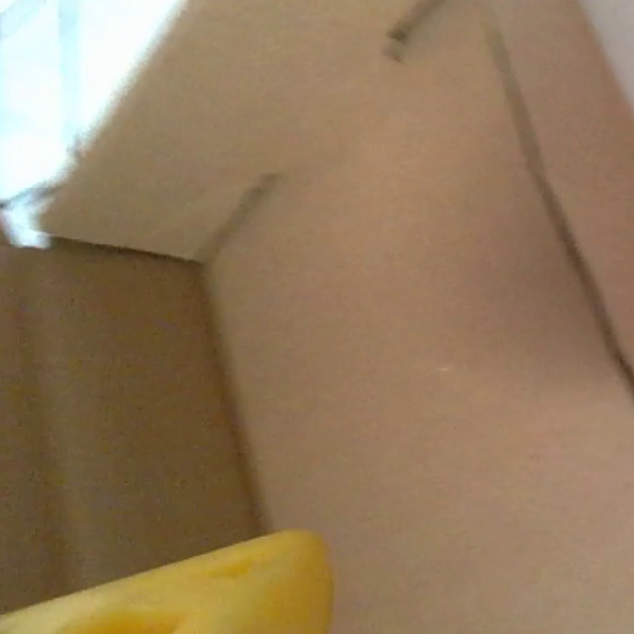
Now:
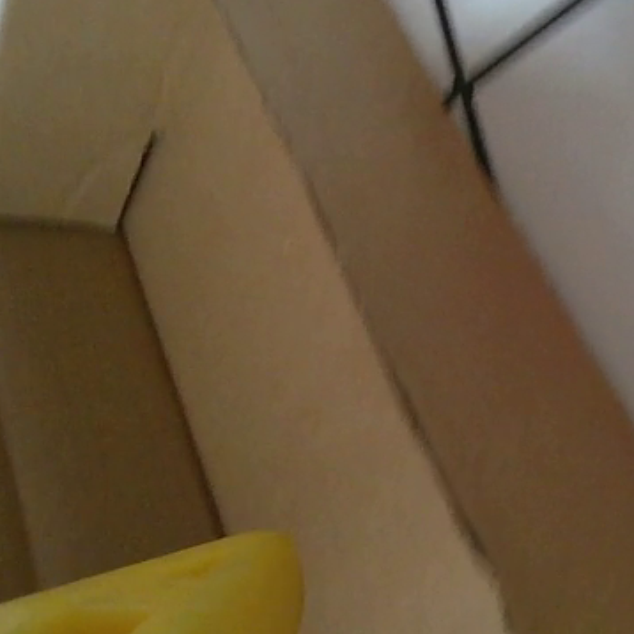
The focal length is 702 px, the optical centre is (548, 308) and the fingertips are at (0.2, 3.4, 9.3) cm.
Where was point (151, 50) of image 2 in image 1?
[304, 97]
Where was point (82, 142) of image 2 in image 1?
[189, 176]
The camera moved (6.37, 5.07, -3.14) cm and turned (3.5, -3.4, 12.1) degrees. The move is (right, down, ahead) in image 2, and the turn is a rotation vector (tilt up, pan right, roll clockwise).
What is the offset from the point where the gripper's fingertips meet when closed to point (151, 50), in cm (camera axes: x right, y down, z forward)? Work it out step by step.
Same point in image 1: (304, 97)
Lens distortion: small
Corrected for the turn = (304, 97) rotated by (-3.5, 3.4, -12.1) degrees = (320, 196)
Parallax in x = 320 - 151 = 169 px
Pixels from centre = 320 - 548 = -228 px
Depth = (focal length * move right - pixels from centre * move ahead) / parallax = (702 * 6.37 - (-228) * (-3.14)) / 169 = (4471.74 - 715.92) / 169 = 3755.82 / 169 = 22.2 cm
Right of the camera ≈ -12.7 cm
Down from the camera ≈ -8.3 cm
From the fingertips = (right, down, depth) - fingertips = (-12.7, -8.3, 22.2) - (0.2, 3.4, 9.3) = (-12.9, -11.7, 12.9) cm
Between the fingers? no
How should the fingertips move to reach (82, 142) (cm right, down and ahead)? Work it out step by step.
Same point in image 1: (189, 176)
Lens distortion: small
Corrected for the turn = (189, 176) rotated by (-3.5, 3.4, -12.1) degrees = (227, 294)
Parallax in y = 294 - 142 = 152 px
Pixels from centre = 294 - 308 = -14 px
Depth = (focal length * move down - pixels from centre * move ahead) / parallax = (702 * 5.07 - (-14) * (-3.14)) / 152 = (3559.14 - 43.96) / 152 = 3515.18 / 152 = 23.1 cm
Right of the camera ≈ -15.5 cm
Down from the camera ≈ -5.6 cm
From the fingertips = (right, down, depth) - fingertips = (-15.5, -5.6, 23.1) - (0.2, 3.4, 9.3) = (-15.7, -9.0, 13.8) cm
Between the fingers? no
